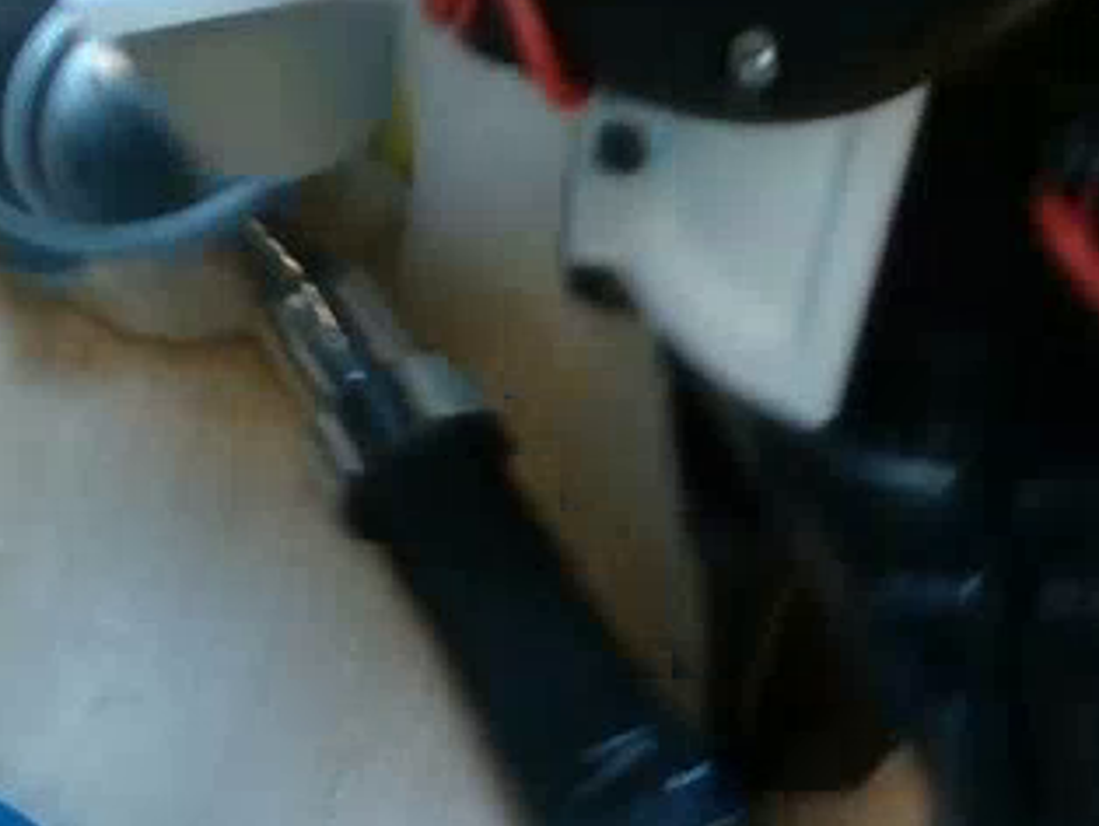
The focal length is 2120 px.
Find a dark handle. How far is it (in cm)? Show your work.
Pixel: (624, 799)
Edges: (472, 704), (603, 622)
Apparent span = sqrt((603 - 472)^2 + (704 - 622)^2) = 155 px
Real span ≈ 2.0 cm
Depth = focal length * real span / apparent span = 2120 * 2.0 / 155 = 27.4 cm
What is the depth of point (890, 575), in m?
0.192
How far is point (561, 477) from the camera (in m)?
0.309
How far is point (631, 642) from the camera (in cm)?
30.3
